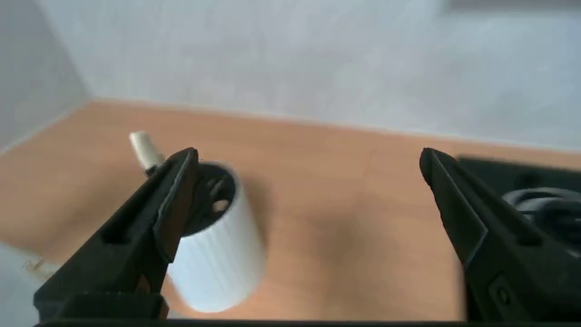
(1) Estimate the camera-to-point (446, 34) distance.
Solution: about 55.6 centimeters
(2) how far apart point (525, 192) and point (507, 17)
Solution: about 32.1 centimeters
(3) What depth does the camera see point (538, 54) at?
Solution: about 52.6 centimeters
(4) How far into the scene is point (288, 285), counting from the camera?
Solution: about 48.8 centimeters
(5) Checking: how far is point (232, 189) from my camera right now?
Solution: about 46.5 centimeters
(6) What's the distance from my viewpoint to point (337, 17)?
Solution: about 60.9 centimeters
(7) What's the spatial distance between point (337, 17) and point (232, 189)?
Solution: about 41.2 centimeters
